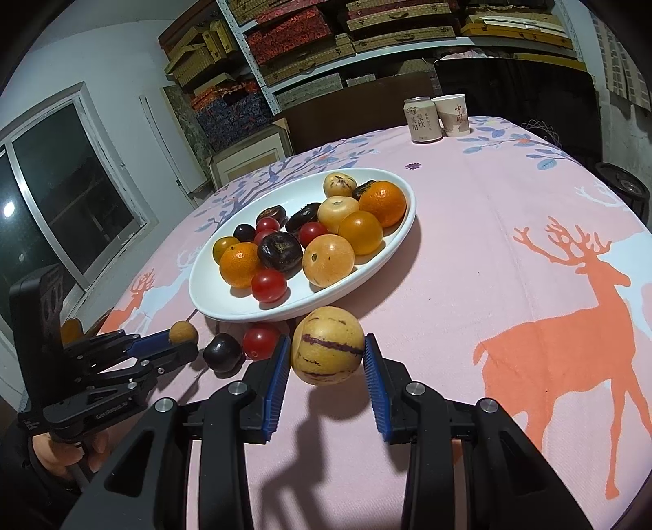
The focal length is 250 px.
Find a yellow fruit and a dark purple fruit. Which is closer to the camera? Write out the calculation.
Yellow fruit: pixel (329, 339), depth ≈ 10.3 cm
Dark purple fruit: pixel (279, 249), depth ≈ 22.5 cm
Compare the depths: 10.3 < 22.5
Closer: yellow fruit
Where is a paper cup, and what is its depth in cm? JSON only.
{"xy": [451, 107], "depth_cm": 35.2}
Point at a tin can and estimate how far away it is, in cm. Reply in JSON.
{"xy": [419, 111], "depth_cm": 37.1}
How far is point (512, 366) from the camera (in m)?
0.109
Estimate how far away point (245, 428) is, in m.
0.061
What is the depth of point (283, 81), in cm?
107.5
